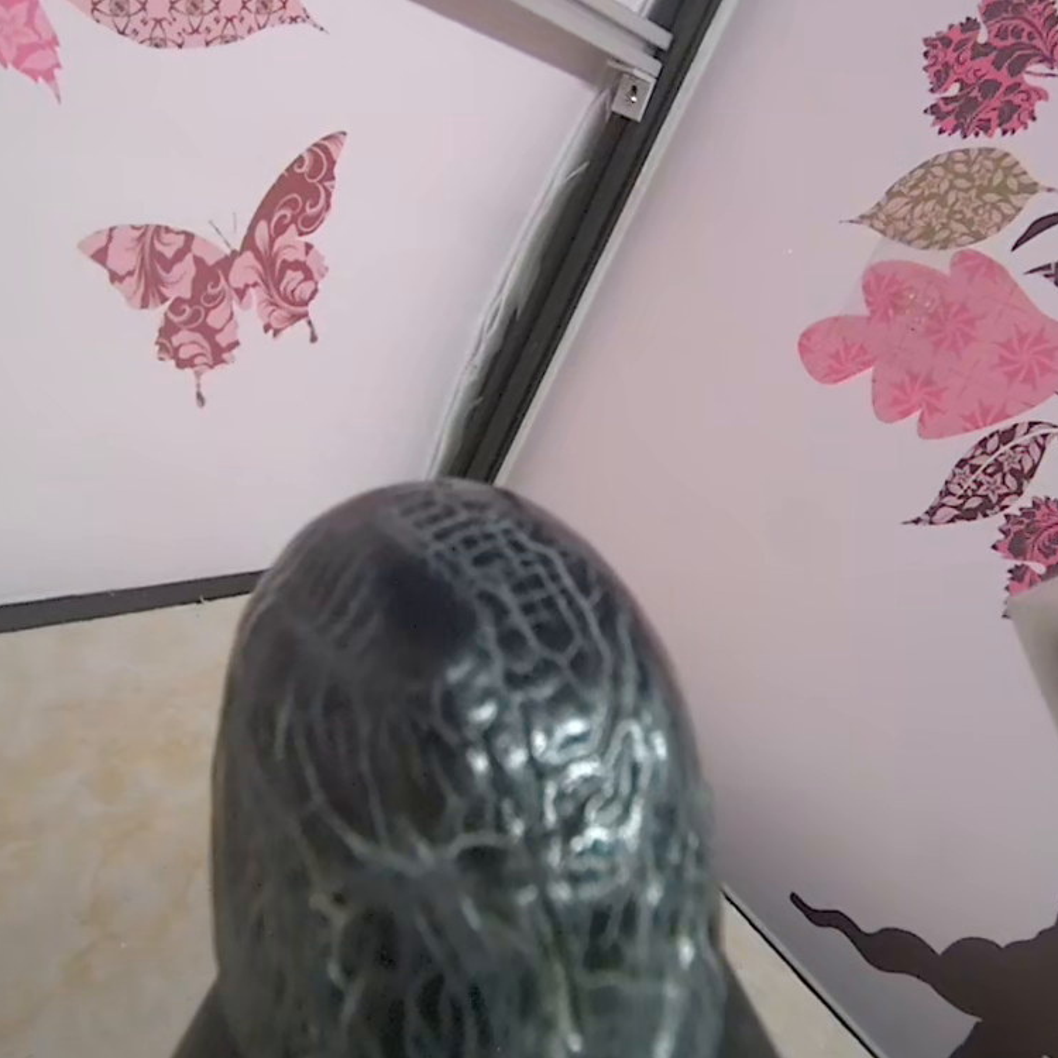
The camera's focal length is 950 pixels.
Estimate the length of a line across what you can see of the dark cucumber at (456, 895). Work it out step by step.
True size ≈ 3.6 cm
Edge pixels: (211, 904), (716, 886)
Size in pixels = √((716 − 211)² + (904 − 886)²) = 505 px
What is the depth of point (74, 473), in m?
0.58
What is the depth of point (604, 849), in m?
0.06
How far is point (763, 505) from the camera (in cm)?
65.9
